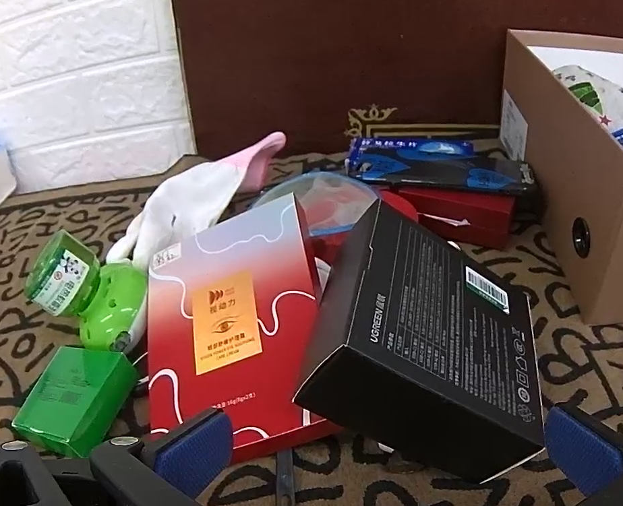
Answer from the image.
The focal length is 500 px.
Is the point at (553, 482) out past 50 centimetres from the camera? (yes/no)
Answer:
no
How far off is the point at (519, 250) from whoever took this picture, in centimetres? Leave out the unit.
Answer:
34.7
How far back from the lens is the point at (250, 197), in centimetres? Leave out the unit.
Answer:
42.9
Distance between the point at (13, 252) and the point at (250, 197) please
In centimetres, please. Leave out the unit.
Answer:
23.5
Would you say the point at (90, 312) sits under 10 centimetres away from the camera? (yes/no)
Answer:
no
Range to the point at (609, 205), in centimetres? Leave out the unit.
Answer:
24.3
